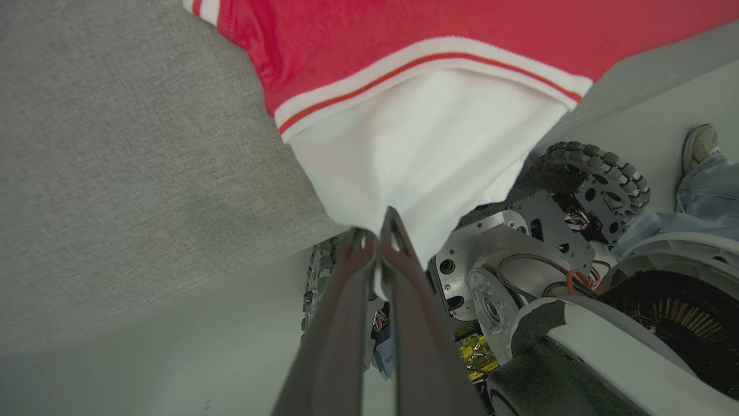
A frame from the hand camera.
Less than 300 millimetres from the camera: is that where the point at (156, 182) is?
Yes

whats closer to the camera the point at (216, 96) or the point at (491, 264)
The point at (216, 96)

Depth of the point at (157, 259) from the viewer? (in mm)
171 millimetres

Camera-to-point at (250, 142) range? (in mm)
164 millimetres

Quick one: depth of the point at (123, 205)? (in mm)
157 millimetres

